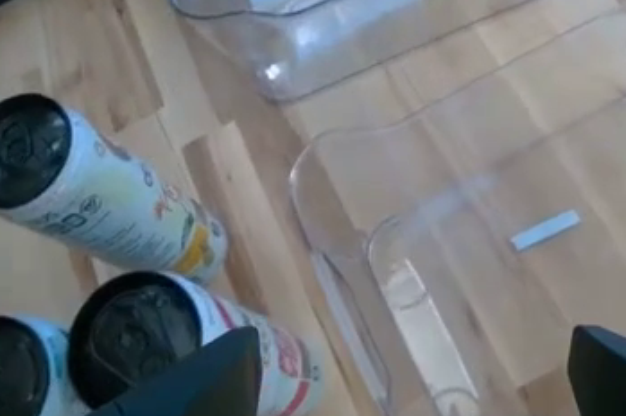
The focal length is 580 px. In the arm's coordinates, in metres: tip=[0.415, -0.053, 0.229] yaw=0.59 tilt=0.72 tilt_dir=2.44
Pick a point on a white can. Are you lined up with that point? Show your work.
White can: at (0, 398)
Where the gripper would land, going straight down: (482, 414)
Gap right in the image ~ -0.169 m
Gap up in the image ~ -0.002 m
Image right, in the arm's axes = (cos(yaw), sin(yaw)) = (cos(0.59), sin(0.59)) = (0.831, 0.556)
Image up, in the arm's axes = (-sin(yaw), cos(yaw)) = (-0.556, 0.831)
Move = gap right * image right + gap up * image up = -0.169 * (0.831, 0.556) + (-0.002) * (-0.556, 0.831) = (-0.139, -0.096) m
Goal = tip + move = (0.415, -0.053) + (-0.139, -0.096) = (0.276, -0.149) m
Distance to move = sqrt((-0.139)**2 + (-0.096)**2) = 0.169 m
Lined up (within 0.02 m)? 0.169 >= 0.02, so no
